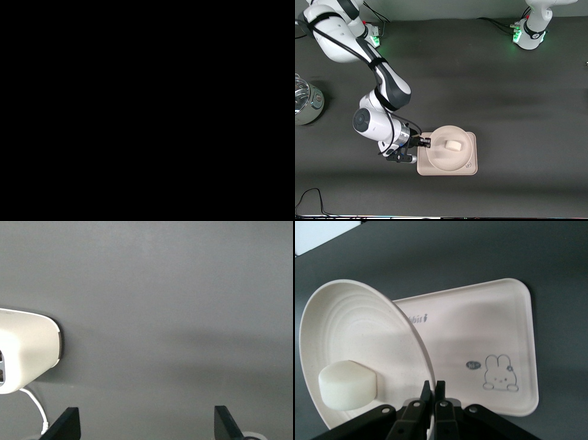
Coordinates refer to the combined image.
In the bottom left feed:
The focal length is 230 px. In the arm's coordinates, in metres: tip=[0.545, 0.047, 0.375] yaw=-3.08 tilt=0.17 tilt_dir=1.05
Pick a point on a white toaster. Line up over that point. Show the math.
White toaster: pixel (12, 349)
Going straight down, the gripper lands at: (172, 323)
Gap right in the image ≈ -0.279 m
Gap up in the image ≈ -0.015 m
Image right, in the arm's axes = (cos(yaw), sin(yaw)) = (cos(-3.08), sin(-3.08)) = (-0.998, -0.062)
Image up, in the arm's axes = (-sin(yaw), cos(yaw)) = (0.062, -0.998)
Move = gap right * image right + gap up * image up = -0.279 * (-0.998, -0.062) + (-0.015) * (0.062, -0.998) = (0.278, 0.032) m
Goal = tip + move = (0.545, 0.047) + (0.278, 0.032) = (0.823, 0.079) m
Distance to move = sqrt(0.278^2 + 0.032^2) = 0.280 m
Lined up already (within 0.02 m)? 0.280 >= 0.02, so no
